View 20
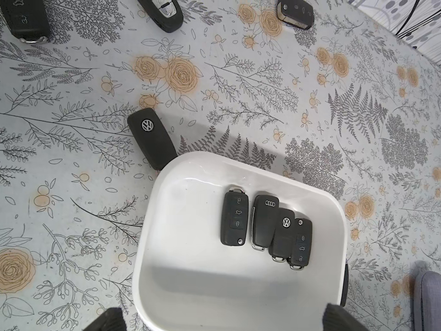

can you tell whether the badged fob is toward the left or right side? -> Left.
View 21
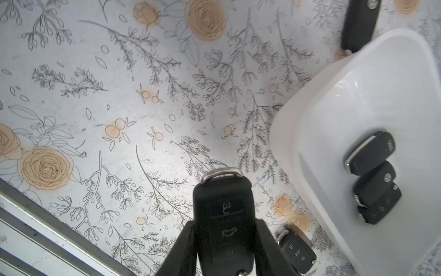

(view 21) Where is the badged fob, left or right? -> Right.
